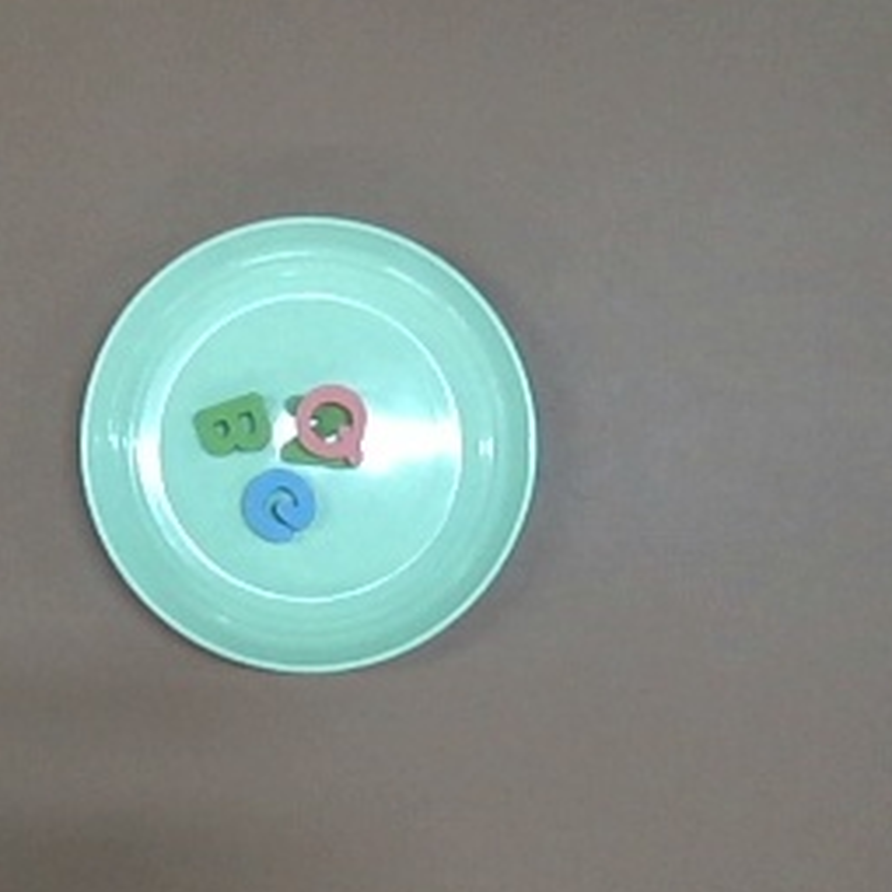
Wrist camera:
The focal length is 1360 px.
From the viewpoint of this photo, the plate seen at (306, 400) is 60.8 centimeters away.
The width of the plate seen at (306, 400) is 19.8 centimeters.
